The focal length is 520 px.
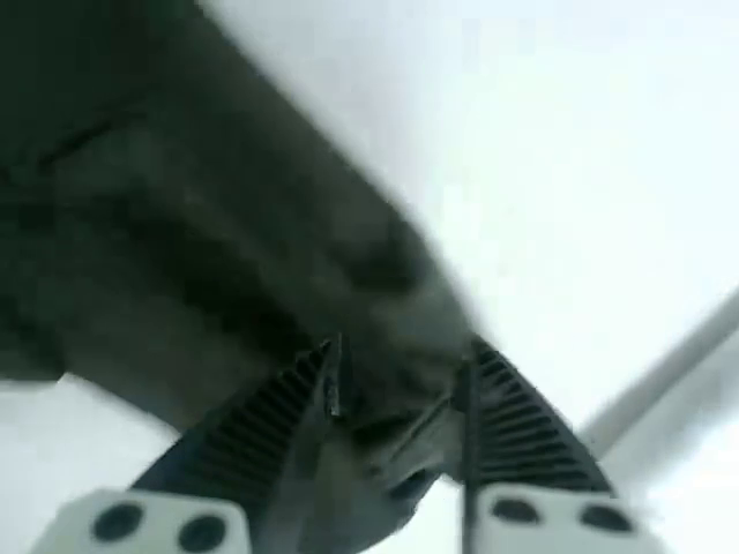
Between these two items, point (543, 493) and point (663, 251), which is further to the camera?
point (663, 251)

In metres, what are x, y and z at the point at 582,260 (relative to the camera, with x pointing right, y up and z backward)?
(0.068, 0.006, -0.175)

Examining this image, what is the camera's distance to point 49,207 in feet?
0.49

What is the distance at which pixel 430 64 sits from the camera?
15.8 cm

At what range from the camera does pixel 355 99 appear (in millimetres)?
157

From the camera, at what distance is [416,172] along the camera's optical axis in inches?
6.44

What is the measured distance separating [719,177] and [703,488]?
4.10 inches

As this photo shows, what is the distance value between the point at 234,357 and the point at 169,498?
0.09 metres

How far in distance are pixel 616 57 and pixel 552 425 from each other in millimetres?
125

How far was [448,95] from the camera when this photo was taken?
160mm

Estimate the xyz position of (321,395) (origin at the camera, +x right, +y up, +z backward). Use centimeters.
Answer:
(-1.3, -2.5, -11.2)

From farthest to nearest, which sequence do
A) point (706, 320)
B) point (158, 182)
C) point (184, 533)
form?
point (706, 320) > point (158, 182) > point (184, 533)

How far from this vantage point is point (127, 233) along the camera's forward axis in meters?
0.15

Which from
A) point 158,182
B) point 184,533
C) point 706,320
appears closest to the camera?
point 184,533

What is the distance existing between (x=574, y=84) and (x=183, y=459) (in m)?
0.15

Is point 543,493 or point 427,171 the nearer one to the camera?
point 543,493

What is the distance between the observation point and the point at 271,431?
95 millimetres

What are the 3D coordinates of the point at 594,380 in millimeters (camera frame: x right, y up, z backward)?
(75, -36, -185)

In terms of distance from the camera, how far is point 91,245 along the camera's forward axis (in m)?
0.15

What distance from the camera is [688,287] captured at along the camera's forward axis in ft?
0.59

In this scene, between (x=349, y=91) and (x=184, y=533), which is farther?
(x=349, y=91)

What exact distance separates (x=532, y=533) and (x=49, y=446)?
0.16 m
